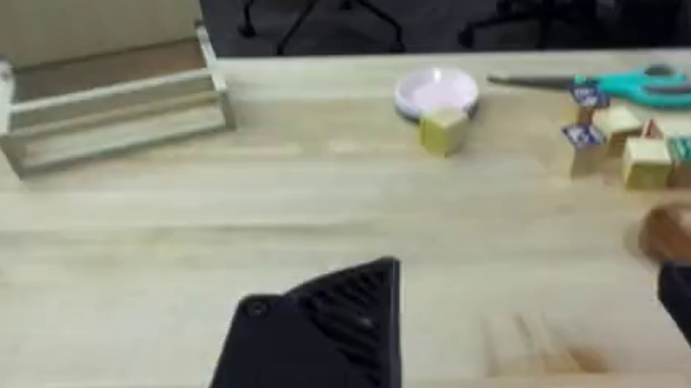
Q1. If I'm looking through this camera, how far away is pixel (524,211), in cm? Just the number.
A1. 44.5

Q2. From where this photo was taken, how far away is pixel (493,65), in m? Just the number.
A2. 0.630

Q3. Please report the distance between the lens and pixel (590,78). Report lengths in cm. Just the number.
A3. 57.7

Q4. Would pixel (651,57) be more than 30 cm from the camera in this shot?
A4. yes

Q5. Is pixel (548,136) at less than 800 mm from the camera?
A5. yes

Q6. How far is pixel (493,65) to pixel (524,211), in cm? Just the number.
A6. 24.1

